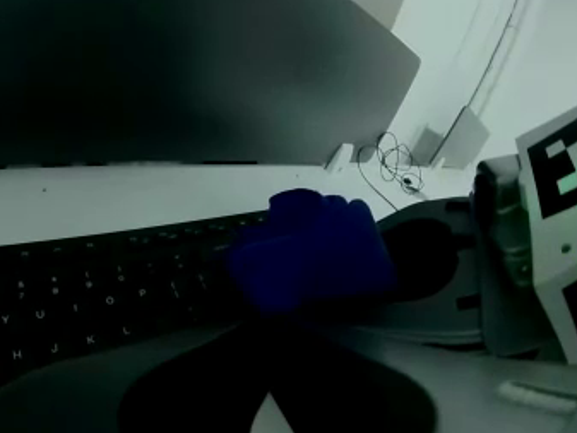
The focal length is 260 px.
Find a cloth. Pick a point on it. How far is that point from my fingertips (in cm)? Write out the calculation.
Where the fingertips would meet: at (286, 308), depth ~ 11.0 cm
Cloth: at (309, 247), depth ~ 12.1 cm
Forward = object depth - fingertip depth = 12.1 - 11.0 = 1.1 cm
Right of the fingertips ~ 1.1 cm
Down from the fingertips ~ -2.6 cm
Distance = sqrt(forward**2 + right**2 + down**2) = sqrt(1.1**2 + 1.1**2 + (-2.6)**2) = 3.0 cm
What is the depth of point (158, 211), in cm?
23.6
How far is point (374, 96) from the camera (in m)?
0.41
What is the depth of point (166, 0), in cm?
18.1
